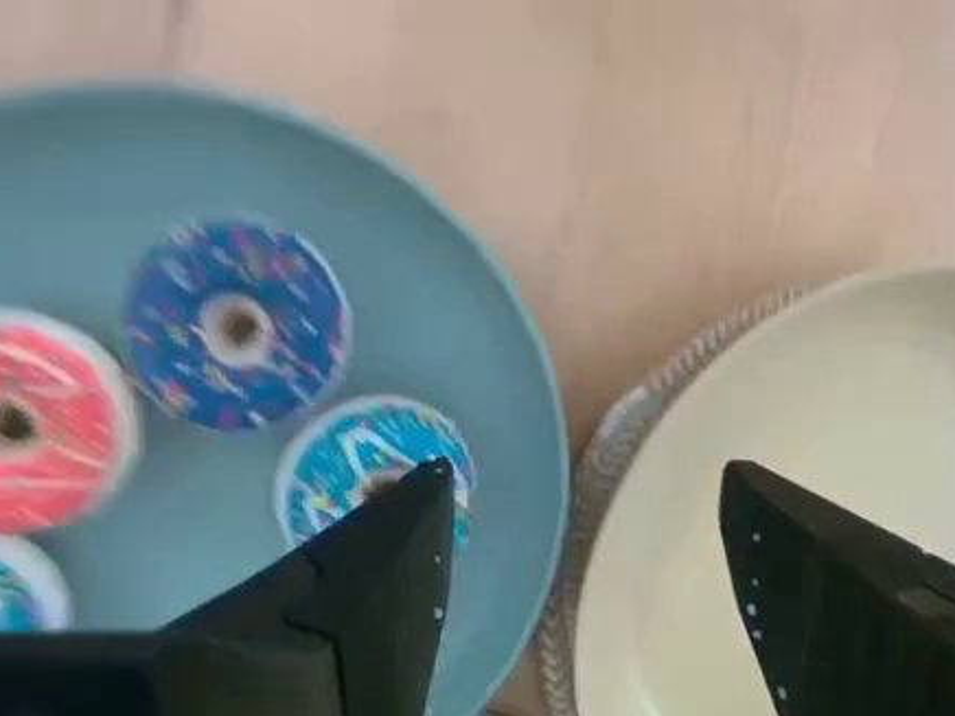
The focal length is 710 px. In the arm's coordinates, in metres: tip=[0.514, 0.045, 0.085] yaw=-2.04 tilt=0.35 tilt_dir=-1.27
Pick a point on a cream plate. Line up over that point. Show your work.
Cream plate: at (870, 482)
Where the gripper would land: (481, 429)
Offset right in the picture: about 0.128 m
Offset up in the picture: about -0.023 m
Picture right, in the arm's axes = (cos(yaw), sin(yaw)) = (cos(-2.04), sin(-2.04)) = (-0.452, -0.892)
Picture up, in the arm's axes = (-sin(yaw), cos(yaw)) = (0.892, -0.452)
Move = offset right * picture right + offset up * picture up = 0.128 * (-0.452, -0.892) + (-0.023) * (0.892, -0.452) = (-0.078, -0.104) m
Goal = tip + move = (0.514, 0.045) + (-0.078, -0.104) = (0.436, -0.059) m
Length of the move = sqrt((-0.078)^2 + (-0.104)^2) = 0.130 m
Lined up to begin with (within 0.02 m)? 0.130 >= 0.02, so no
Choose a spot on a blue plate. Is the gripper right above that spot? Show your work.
Blue plate: at (82, 152)
Where the gripper would land: (481, 429)
Offset right in the picture: about -0.087 m
Offset up in the picture: about 0.063 m
Picture right, in the arm's axes = (cos(yaw), sin(yaw)) = (cos(-2.04), sin(-2.04)) = (-0.452, -0.892)
Picture up, in the arm's axes = (-sin(yaw), cos(yaw)) = (0.892, -0.452)
Move = offset right * picture right + offset up * picture up = -0.087 * (-0.452, -0.892) + 0.063 * (0.892, -0.452) = (0.096, 0.049) m
Goal = tip + move = (0.514, 0.045) + (0.096, 0.049) = (0.610, 0.094) m
Length of the move = sqrt(0.096^2 + 0.049^2) = 0.108 m
Lined up (within 0.02 m)? 0.108 >= 0.02, so no
